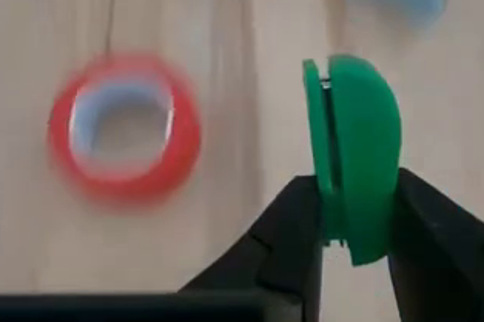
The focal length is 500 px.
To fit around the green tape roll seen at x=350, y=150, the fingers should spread 16 millimetres.
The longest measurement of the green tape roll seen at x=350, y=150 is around 39 millimetres.
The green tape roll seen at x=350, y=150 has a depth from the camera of 90 millimetres.
